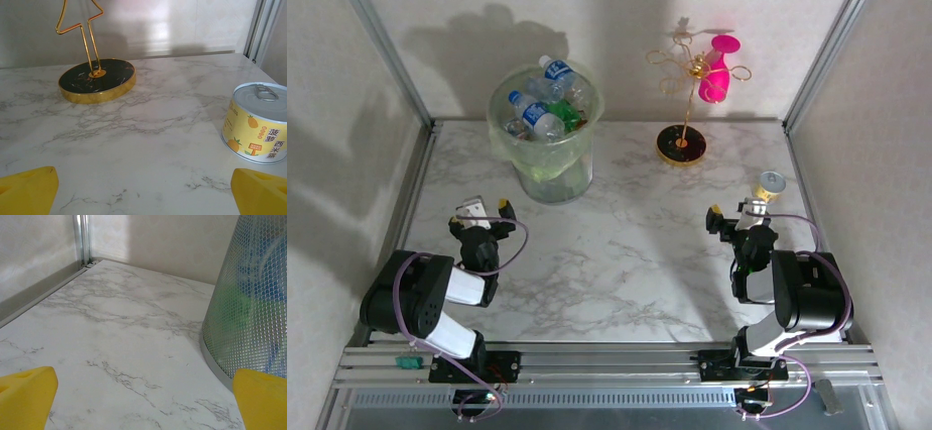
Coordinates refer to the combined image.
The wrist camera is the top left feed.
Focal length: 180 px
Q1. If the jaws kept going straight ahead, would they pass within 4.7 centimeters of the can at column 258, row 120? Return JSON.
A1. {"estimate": false}

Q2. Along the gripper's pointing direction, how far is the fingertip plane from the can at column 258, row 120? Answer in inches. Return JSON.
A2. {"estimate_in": 3.2}

